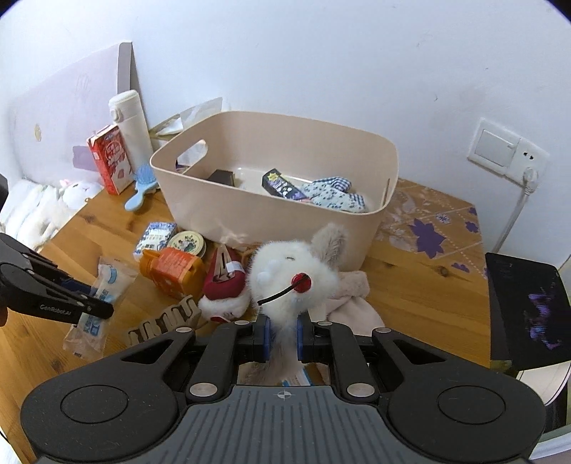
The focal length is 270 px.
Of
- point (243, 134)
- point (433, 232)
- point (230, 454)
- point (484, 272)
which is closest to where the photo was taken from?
point (230, 454)

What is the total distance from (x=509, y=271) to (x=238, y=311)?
0.51 metres

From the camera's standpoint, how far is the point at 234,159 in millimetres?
455

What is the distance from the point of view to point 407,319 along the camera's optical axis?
28.2cm

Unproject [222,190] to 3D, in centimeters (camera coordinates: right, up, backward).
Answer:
(-6.3, 5.8, -25.3)

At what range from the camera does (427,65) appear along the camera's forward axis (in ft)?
1.01

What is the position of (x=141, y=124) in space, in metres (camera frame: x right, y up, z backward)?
(-0.278, 0.241, -0.414)

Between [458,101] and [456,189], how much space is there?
0.18m

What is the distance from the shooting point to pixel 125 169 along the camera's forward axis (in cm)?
44.5

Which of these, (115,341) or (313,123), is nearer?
(115,341)

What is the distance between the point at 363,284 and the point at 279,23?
1.483 feet

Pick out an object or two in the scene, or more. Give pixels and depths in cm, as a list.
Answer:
- white wall (321, 71): 39.2 cm
- orange plastic bottle (171, 273): 26.1 cm

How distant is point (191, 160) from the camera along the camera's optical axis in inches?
18.97

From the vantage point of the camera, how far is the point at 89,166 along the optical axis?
0.68 m

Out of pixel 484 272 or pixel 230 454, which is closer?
pixel 230 454

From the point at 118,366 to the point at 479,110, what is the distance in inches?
20.70

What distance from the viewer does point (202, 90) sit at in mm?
500

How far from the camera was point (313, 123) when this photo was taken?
0.37 metres
